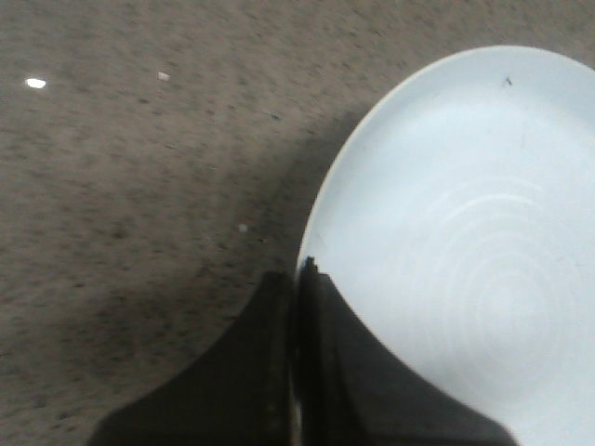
**Question:** From this vantage point, how far off is point column 523, row 419?
[A] 17.5 cm
[B] 11.4 cm
**Answer:** A

**Question:** Find out if point column 442, row 103 is farther than 20 cm from the camera
[A] No
[B] Yes
**Answer:** A

**Question:** How far off is point column 17, row 31 from whoever took this picture?
[A] 45.5 cm
[B] 21.4 cm
[C] 97.0 cm
**Answer:** B

**Question:** Which one is deeper in the image, point column 247, row 341 or point column 59, row 266?
[A] point column 247, row 341
[B] point column 59, row 266
**Answer:** B

**Question:** How far does point column 295, row 161 lie from the point of view of this shot?
[A] 22.3 cm
[B] 32.7 cm
**Answer:** A

